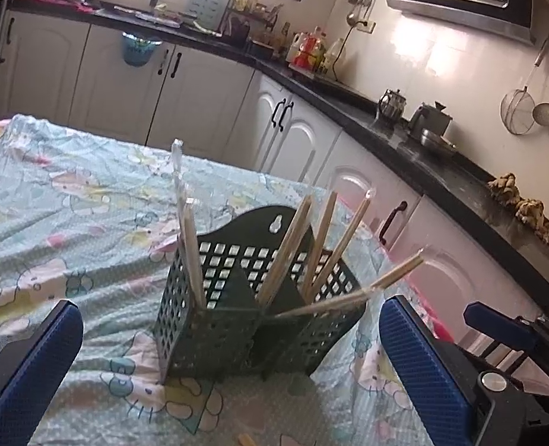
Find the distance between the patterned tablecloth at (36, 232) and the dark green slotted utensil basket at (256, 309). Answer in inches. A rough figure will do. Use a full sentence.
The distance from the patterned tablecloth at (36, 232) to the dark green slotted utensil basket at (256, 309) is 11in.
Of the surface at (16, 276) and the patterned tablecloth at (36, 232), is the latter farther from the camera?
yep
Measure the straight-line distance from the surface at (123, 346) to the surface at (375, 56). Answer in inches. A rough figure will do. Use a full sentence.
The direct distance between the surface at (123, 346) and the surface at (375, 56) works out to 75in.
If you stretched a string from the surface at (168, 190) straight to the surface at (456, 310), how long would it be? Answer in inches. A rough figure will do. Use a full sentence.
Going straight from the surface at (168, 190) to the surface at (456, 310) covers 24in.
